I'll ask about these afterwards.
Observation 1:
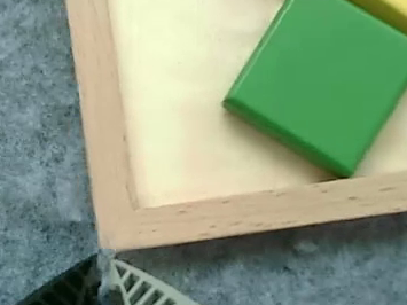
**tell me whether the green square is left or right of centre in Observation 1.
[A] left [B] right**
[B]

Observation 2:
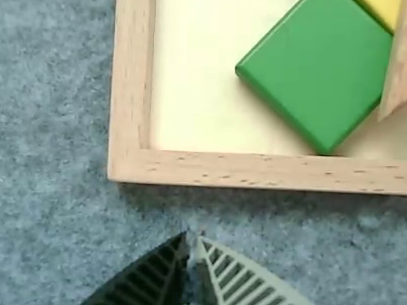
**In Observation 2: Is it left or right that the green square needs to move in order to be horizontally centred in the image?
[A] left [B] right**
[A]

